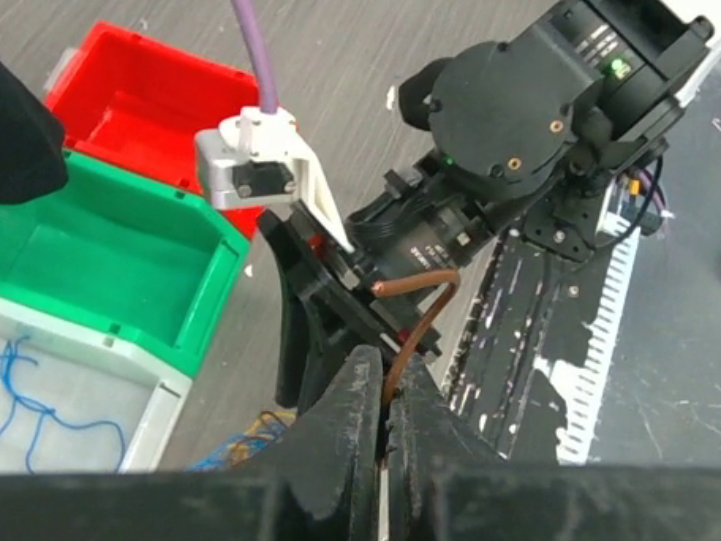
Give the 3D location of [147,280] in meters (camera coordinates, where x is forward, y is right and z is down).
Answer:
(0.570, -0.174, 0.008)

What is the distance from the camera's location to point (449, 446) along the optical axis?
8.7 cm

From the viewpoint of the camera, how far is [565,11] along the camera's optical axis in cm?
31.4

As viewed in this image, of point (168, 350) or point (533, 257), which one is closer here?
point (168, 350)

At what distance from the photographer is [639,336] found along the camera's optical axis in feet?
2.08

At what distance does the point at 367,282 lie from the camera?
0.31 m

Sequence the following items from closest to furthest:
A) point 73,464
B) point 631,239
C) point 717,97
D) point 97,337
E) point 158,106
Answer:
point 97,337
point 73,464
point 158,106
point 631,239
point 717,97

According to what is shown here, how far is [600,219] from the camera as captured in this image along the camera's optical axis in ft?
2.22

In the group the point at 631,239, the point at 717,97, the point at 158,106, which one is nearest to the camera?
the point at 158,106

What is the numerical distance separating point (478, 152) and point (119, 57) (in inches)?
16.80

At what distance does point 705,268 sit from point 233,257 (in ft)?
1.54

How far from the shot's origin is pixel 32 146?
388 mm

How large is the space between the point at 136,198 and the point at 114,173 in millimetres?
25

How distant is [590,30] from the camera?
312 mm

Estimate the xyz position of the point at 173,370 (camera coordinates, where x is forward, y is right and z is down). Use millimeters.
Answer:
(502, -135, 73)

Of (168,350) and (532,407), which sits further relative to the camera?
(532,407)

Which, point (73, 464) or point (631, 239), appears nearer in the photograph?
point (73, 464)

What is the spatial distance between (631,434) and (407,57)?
431 millimetres

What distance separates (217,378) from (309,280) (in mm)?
269

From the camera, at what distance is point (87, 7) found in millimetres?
662

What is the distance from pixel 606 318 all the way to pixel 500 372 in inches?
4.85

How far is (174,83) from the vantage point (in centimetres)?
59.4

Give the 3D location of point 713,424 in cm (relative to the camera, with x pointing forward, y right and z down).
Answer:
(61.1, 32.6, 14.2)
